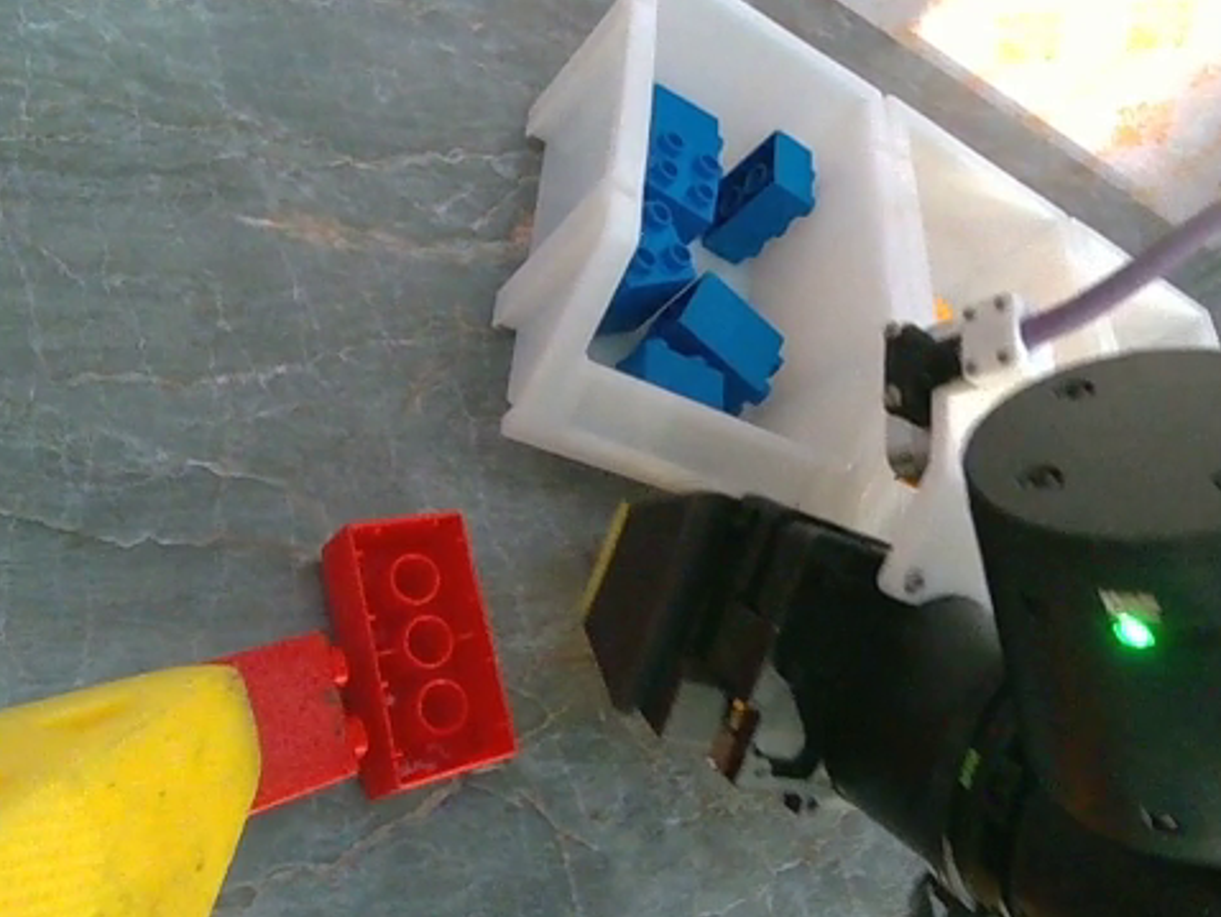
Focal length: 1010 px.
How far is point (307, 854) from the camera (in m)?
0.23
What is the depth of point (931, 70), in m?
0.66
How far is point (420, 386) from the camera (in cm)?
30.4
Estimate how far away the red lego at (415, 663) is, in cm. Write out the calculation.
Real span ~ 6.3 cm
Opposite edges: (382, 522), (443, 777)
Apparent span = sqrt((443 - 382)**2 + (777 - 522)**2) = 262 px
Depth = focal length * real span / apparent span = 1010 * 6.3 / 262 = 24.3 cm
